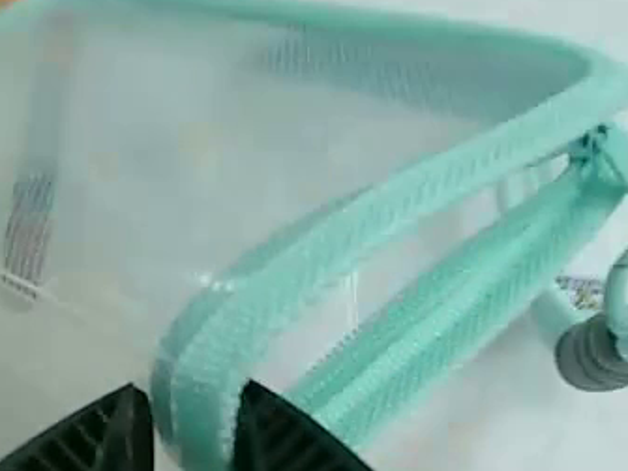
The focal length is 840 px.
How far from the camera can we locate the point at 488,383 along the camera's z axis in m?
0.273

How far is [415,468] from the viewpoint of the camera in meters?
0.254

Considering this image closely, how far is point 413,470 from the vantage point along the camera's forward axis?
0.253 metres

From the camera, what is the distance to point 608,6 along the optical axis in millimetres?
378

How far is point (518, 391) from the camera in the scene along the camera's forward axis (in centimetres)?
27.3

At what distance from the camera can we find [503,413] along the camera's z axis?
26.8cm
